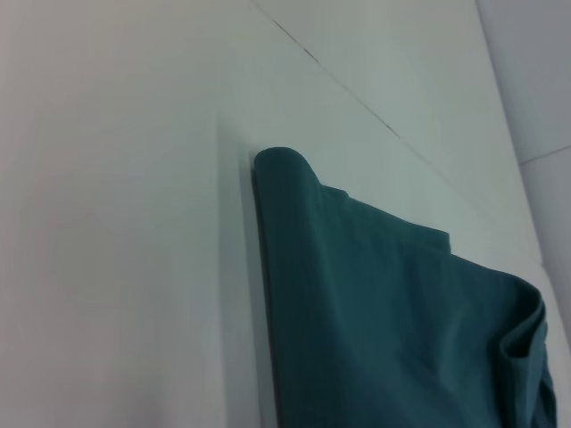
The distance from the camera to pixel [71, 392] is seventeen centimetres.
The distance from pixel [276, 412] to pixel [128, 97] is fifteen centimetres.
The real-world distance between pixel [189, 180] and pixel [89, 39] is approximately seven centimetres.
The range from the camera to pixel [157, 201] is twenty-two centimetres.
